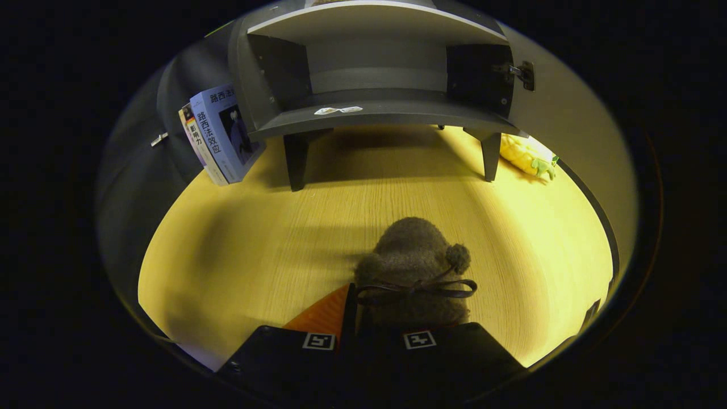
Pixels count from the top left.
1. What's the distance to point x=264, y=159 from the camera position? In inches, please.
15.0 inches.
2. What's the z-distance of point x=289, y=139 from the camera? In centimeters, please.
24.3 centimeters.
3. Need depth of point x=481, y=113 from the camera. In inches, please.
8.1 inches.
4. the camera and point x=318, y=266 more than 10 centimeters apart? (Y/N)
Y.
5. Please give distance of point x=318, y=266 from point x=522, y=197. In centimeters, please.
35.8 centimeters.
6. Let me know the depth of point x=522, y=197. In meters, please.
0.256 meters.
